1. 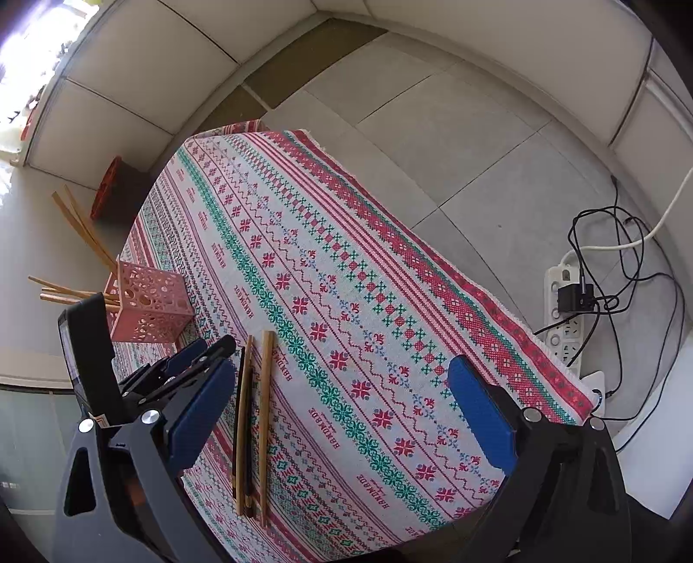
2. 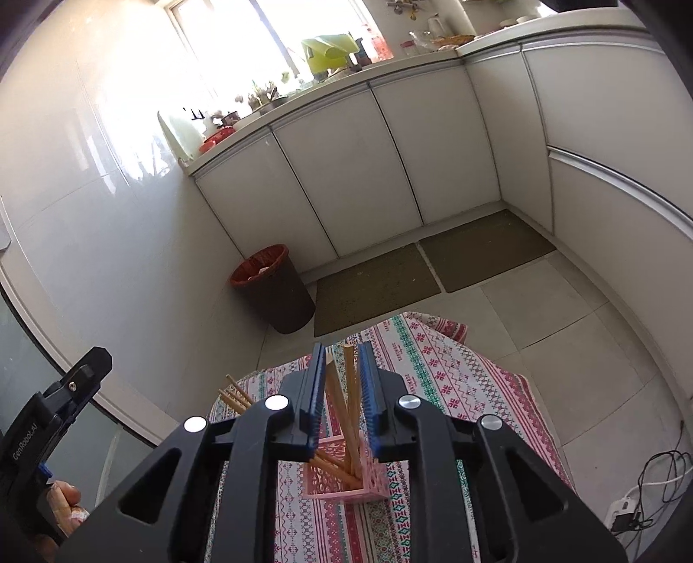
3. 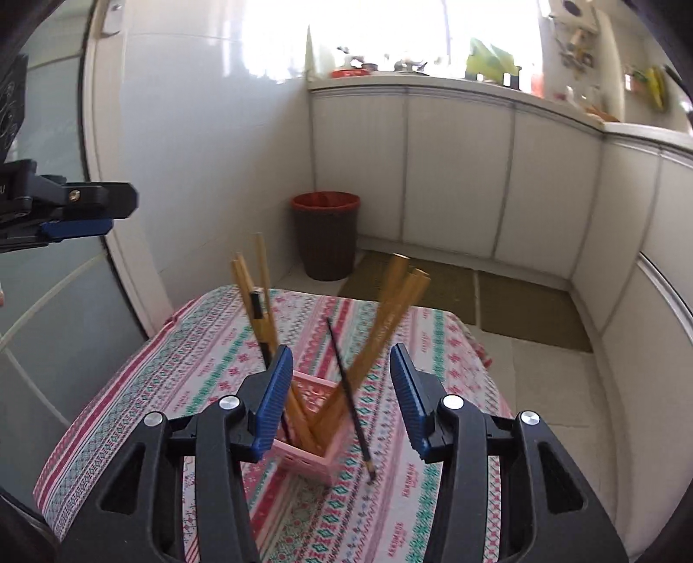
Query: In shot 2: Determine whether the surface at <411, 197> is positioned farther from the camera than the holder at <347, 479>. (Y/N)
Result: Y.
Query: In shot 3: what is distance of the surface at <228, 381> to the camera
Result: Estimated at 0.345 m.
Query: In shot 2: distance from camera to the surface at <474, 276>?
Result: Close to 0.881 m.
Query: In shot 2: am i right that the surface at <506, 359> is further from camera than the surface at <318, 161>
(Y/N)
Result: N.
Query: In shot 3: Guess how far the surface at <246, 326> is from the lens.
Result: Depth: 0.444 m.
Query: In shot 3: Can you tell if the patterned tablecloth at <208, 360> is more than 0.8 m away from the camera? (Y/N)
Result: N.
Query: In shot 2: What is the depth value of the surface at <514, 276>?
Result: About 0.789 m from the camera.
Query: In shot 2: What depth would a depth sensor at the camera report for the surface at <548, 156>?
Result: 0.555 m.
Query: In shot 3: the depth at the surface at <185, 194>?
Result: 0.556 m or so.
